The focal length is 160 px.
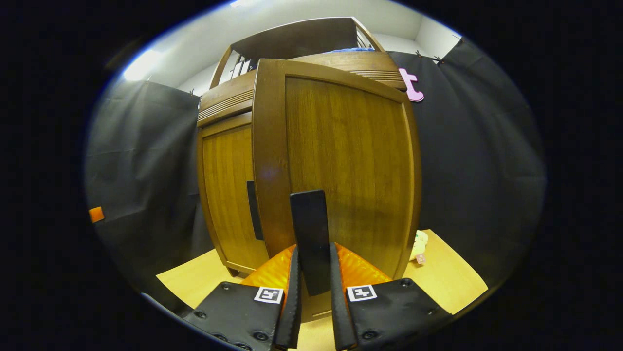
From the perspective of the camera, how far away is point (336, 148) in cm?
16.9

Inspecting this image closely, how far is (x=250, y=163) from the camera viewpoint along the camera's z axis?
0.318 metres

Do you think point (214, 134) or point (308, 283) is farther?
point (214, 134)

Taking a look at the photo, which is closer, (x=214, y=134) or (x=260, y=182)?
(x=260, y=182)

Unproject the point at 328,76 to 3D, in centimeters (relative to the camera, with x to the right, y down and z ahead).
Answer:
(2.0, -14.7, 15.6)

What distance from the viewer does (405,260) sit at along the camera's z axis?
260mm

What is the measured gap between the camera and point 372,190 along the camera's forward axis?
0.194 meters

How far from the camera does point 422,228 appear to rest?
71.4 cm

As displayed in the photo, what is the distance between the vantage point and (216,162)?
345 mm

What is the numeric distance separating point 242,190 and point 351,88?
0.313 metres

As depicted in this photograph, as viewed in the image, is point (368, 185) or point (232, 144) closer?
point (368, 185)

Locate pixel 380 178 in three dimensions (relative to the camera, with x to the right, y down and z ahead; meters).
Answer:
(0.092, -0.002, 0.199)

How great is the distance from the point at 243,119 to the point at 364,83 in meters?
0.275

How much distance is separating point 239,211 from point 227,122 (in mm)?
256

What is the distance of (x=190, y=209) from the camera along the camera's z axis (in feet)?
3.036

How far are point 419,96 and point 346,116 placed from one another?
881 millimetres

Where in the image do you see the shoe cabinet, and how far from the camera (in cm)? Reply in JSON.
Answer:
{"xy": [229, 97], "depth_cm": 31.6}

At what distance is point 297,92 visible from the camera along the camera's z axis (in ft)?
0.482
